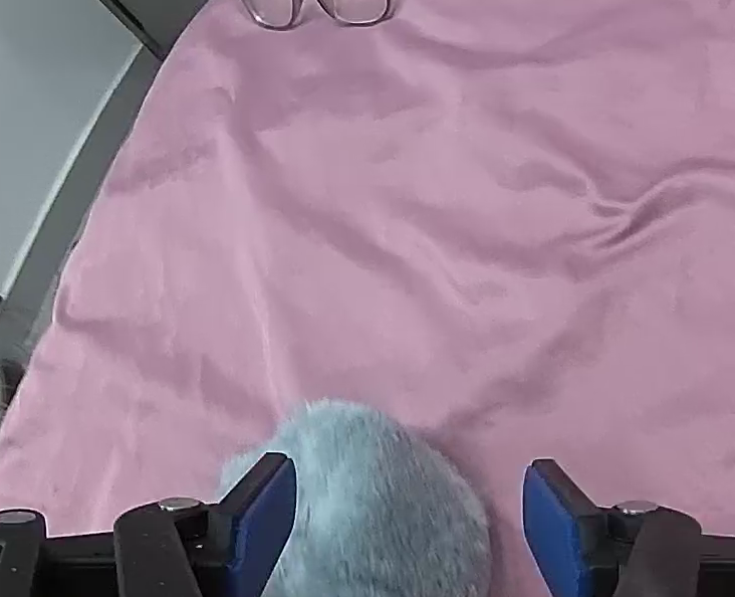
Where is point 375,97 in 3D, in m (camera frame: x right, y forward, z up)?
(0.003, 0.357, 0.097)

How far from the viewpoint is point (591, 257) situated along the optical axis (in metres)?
0.259

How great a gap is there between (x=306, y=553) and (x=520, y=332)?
11.3 centimetres

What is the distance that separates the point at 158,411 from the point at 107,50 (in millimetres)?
1354

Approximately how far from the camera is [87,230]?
18.10 inches

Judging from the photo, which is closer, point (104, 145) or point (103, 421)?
point (103, 421)

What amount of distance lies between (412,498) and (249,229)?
0.625 ft

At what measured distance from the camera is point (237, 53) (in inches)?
17.68

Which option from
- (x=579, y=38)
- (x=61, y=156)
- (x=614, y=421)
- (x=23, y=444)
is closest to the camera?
(x=614, y=421)

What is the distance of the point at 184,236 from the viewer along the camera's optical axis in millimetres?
393

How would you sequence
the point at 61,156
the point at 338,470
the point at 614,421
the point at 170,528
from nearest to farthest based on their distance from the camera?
the point at 170,528 → the point at 338,470 → the point at 614,421 → the point at 61,156

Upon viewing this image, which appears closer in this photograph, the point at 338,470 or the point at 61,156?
the point at 338,470

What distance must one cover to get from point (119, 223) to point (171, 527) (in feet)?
1.229

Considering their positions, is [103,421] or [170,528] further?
[103,421]

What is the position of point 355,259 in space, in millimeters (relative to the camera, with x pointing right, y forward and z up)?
(-5, 322, 17)

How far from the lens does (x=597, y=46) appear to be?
0.982ft

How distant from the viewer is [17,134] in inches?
52.67

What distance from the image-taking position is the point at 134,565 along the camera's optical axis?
80 mm

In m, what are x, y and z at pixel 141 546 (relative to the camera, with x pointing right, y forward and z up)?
(-0.028, 0.085, -0.030)

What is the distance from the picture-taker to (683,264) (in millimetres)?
238

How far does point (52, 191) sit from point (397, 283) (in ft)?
4.264

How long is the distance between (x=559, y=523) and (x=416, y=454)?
0.120 m

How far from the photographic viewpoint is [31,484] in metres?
0.376
